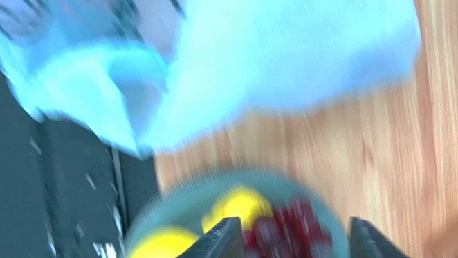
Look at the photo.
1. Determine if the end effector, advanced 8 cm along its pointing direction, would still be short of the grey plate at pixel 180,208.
Yes
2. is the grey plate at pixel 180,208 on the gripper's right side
No
